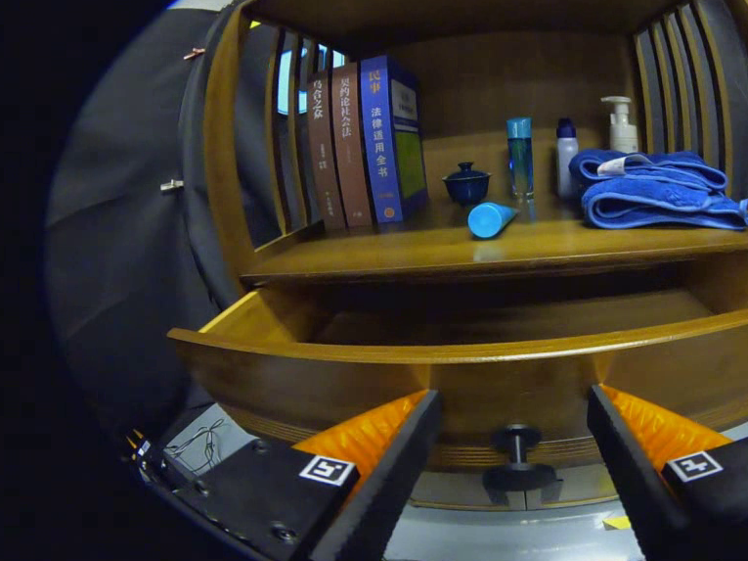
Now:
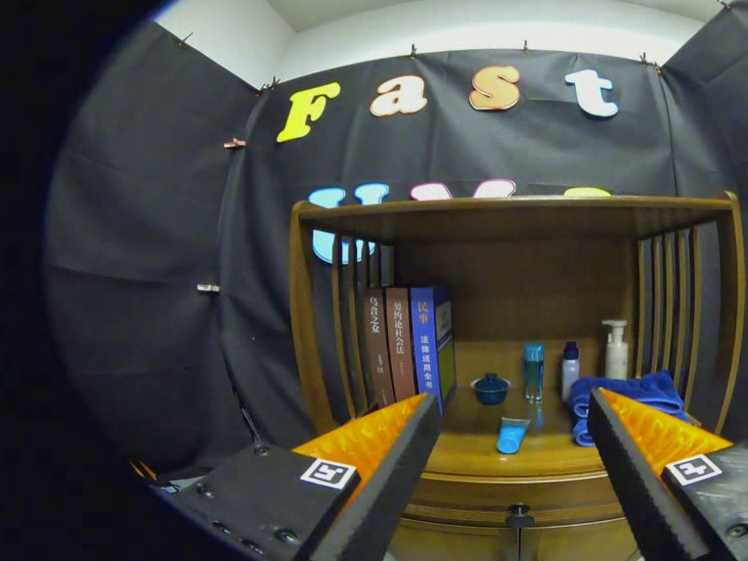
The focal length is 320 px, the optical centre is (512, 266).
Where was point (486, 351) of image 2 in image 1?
[461, 147]
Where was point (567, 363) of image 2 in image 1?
[562, 143]
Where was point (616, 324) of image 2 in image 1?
[619, 101]
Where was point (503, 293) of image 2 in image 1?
[477, 82]
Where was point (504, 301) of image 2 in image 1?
[479, 90]
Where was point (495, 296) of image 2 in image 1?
[468, 86]
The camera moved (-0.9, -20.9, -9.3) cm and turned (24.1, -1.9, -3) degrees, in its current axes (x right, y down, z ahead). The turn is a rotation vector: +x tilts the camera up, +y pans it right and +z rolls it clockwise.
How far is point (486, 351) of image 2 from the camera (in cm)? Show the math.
In image 1: (461, 147)
Lens distortion: too large to triangulate
Depth ≈ 66.6 cm
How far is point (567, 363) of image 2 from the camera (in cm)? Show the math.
In image 1: (562, 143)
Lens distortion: too large to triangulate
Depth ≈ 56.4 cm
